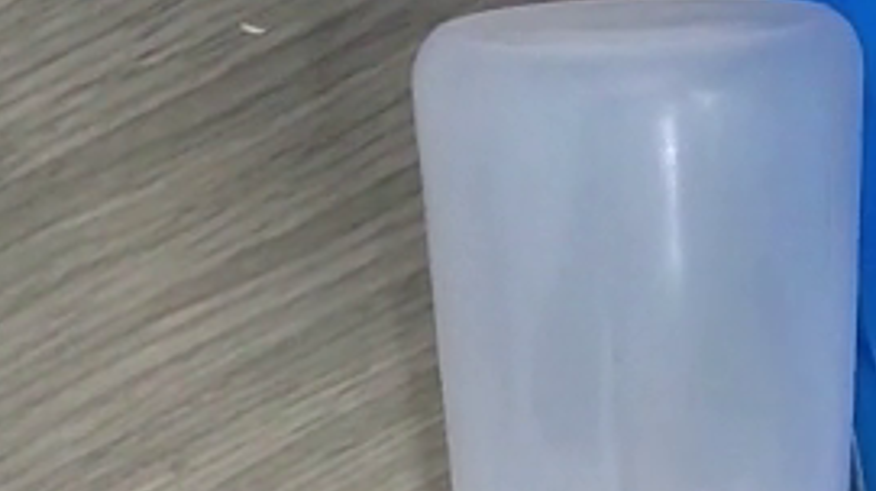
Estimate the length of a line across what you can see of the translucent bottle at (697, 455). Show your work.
Actual span ≈ 5.6 cm
Endpoints: (450, 455), (848, 455)
Apparent span = 848 - 450 = 398 px
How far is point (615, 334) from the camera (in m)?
0.160
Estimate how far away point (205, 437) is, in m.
0.211
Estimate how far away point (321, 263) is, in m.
0.202
